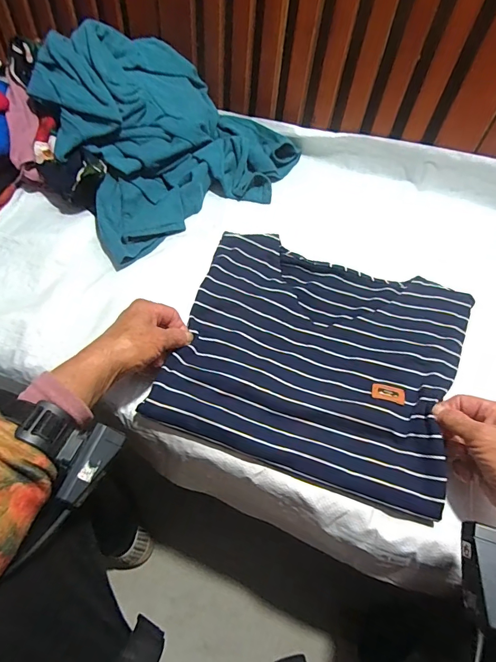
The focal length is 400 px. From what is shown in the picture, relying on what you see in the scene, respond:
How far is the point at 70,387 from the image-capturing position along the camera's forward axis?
1.123ft

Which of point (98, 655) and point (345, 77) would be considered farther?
point (345, 77)

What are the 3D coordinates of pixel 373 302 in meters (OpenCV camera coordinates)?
(0.158, -0.036, 0.498)

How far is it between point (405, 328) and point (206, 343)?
241 mm

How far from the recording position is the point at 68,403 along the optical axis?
34.1cm

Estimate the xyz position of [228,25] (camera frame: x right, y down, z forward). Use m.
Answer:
(-0.027, -0.422, 0.546)

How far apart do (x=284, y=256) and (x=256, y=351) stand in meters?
0.140

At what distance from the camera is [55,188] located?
0.544m

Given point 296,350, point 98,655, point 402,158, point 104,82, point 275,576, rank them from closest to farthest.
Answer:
point 98,655 → point 296,350 → point 104,82 → point 402,158 → point 275,576

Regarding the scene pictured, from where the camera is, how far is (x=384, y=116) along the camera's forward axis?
0.555 metres

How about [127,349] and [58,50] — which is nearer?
[127,349]

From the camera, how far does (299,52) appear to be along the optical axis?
1.755 feet

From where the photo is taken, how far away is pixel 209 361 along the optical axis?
45.3 cm

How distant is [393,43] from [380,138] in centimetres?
11.6

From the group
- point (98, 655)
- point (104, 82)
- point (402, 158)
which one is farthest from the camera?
point (402, 158)

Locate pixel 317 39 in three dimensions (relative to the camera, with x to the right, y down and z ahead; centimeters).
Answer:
(9.1, -38.1, 51.8)

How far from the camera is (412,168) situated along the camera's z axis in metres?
0.581

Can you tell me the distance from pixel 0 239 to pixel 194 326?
301 millimetres

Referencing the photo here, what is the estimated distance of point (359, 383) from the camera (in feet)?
1.452

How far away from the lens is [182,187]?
550 mm

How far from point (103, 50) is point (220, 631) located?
91.8 centimetres

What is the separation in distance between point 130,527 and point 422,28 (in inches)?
31.98

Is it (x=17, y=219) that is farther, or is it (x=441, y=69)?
(x=17, y=219)
